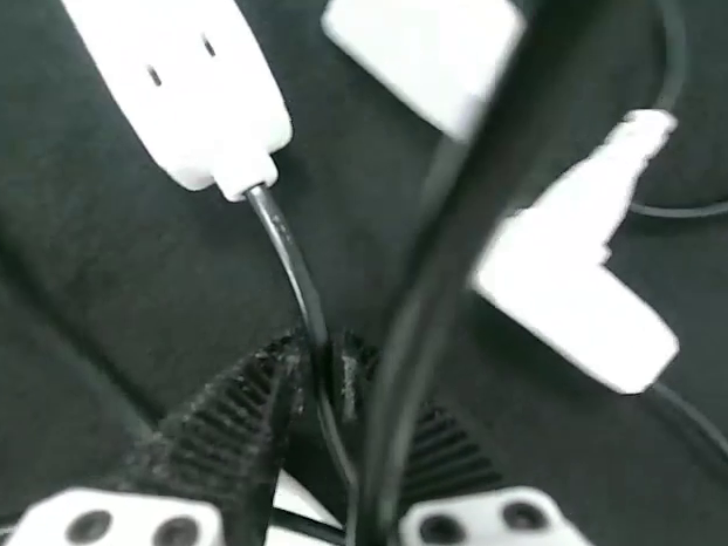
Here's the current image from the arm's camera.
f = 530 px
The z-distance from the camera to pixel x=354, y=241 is 136 mm.
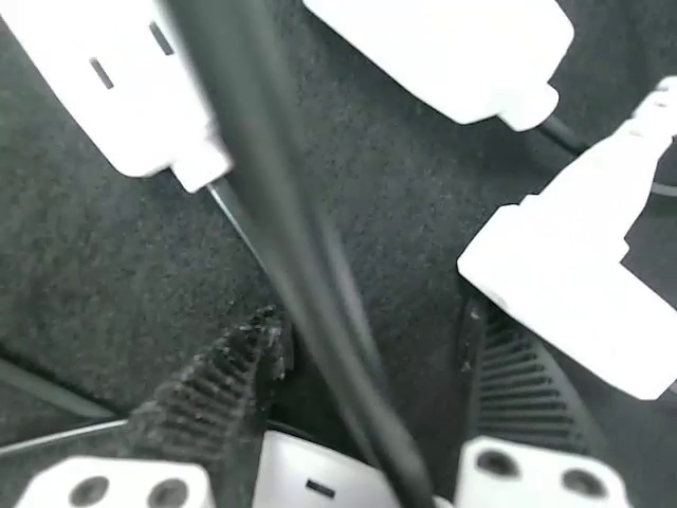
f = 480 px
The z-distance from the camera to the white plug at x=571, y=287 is 103 mm.
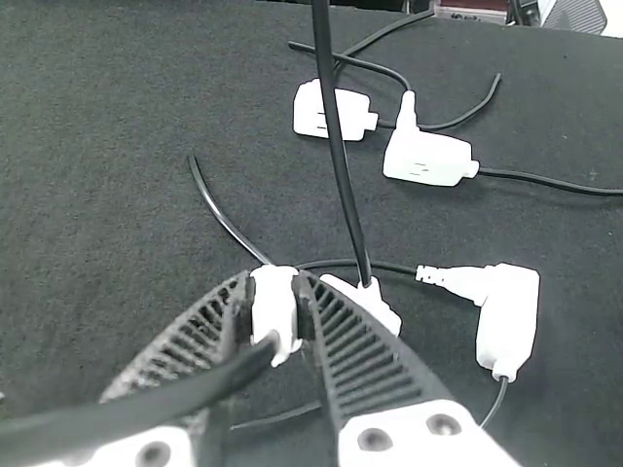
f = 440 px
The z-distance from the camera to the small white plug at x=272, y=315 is 120 mm.
